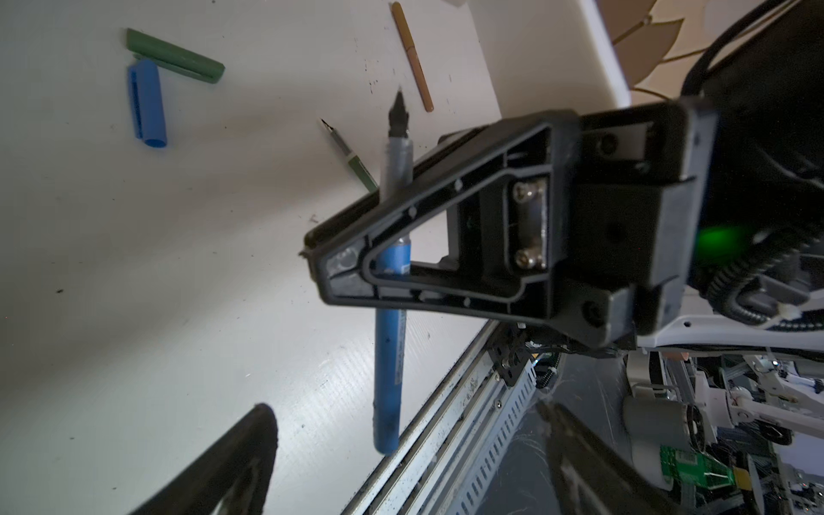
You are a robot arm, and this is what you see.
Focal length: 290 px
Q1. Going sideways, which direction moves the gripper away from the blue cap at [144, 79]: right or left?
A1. right

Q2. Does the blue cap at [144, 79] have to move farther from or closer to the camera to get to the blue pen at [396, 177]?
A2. closer

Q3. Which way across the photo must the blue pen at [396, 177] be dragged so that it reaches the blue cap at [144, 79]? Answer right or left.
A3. left

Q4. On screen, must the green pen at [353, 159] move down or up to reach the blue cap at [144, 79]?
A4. up

